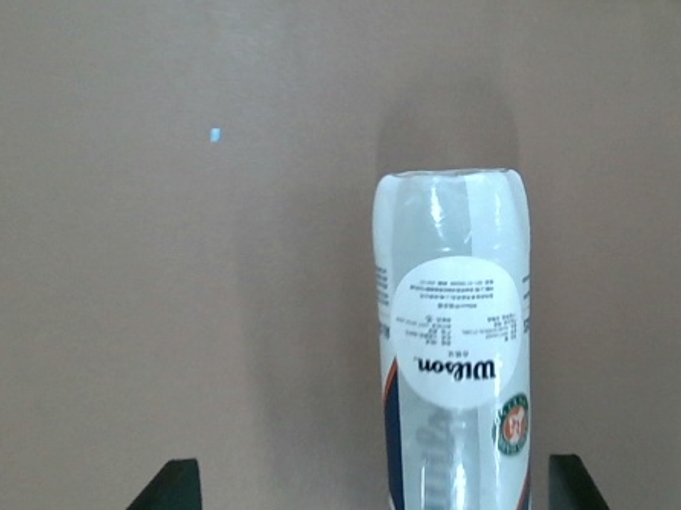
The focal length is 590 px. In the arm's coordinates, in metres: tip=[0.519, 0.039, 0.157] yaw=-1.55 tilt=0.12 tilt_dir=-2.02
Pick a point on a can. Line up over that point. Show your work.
Can: at (452, 402)
Going straight down, the gripper lands at: (359, 309)
Gap right in the image ≈ 0.039 m
Gap up in the image ≈ -0.026 m
Image right, in the arm's axes = (cos(yaw), sin(yaw)) = (cos(-1.55), sin(-1.55)) = (0.021, -1.000)
Image up, in the arm's axes = (-sin(yaw), cos(yaw)) = (1.000, 0.021)
Move = gap right × image right + gap up × image up = 0.039 × (0.021, -1.000) + (-0.026) × (1.000, 0.021) = (-0.025, -0.040) m
Goal = tip + move = (0.519, 0.039) + (-0.025, -0.040) = (0.494, -0.001) m
Length of the move = √((-0.025)² + (-0.040)²) = 0.047 m
Lined up to begin with (within 0.02 m)? 0.047 ≥ 0.02, so no
